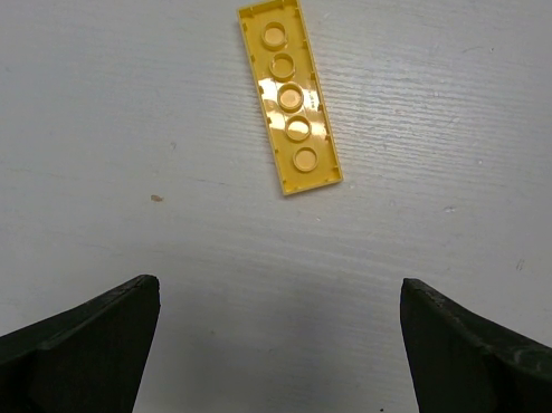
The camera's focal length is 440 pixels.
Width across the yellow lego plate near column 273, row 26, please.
3.1 cm.
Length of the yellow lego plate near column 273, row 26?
9.5 cm.
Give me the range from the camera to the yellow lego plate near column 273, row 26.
21.8 cm.
